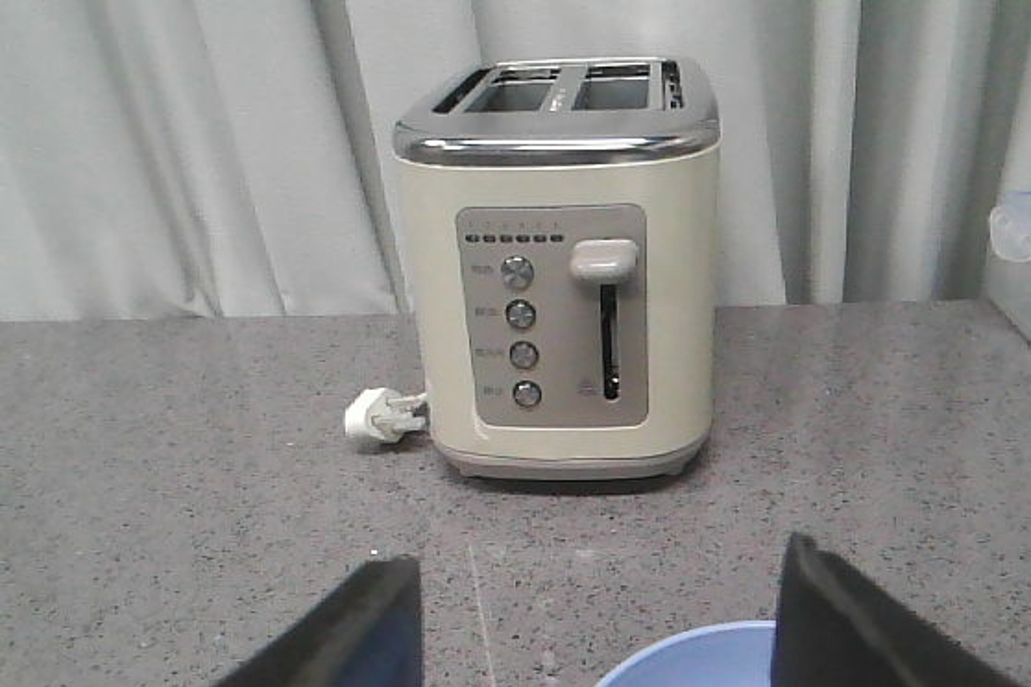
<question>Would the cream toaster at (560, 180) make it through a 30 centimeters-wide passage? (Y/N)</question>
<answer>Y</answer>
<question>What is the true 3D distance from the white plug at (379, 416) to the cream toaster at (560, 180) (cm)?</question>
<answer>Approximately 19 centimeters</answer>
